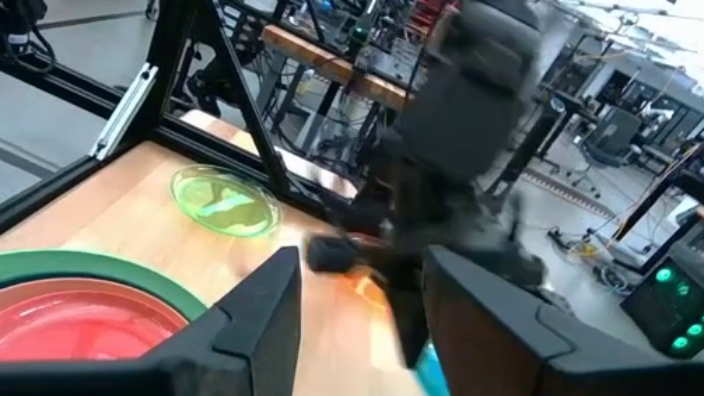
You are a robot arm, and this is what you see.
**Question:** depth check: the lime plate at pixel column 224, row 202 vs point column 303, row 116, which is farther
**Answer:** point column 303, row 116

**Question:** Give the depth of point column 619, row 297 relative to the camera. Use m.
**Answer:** 3.392 m

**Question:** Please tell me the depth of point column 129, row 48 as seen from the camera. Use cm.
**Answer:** 328.0 cm

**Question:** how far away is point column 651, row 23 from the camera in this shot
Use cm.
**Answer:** 472.0 cm

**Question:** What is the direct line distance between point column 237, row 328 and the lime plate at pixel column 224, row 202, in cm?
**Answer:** 55.6 cm

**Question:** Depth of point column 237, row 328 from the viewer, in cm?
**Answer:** 6.5 cm

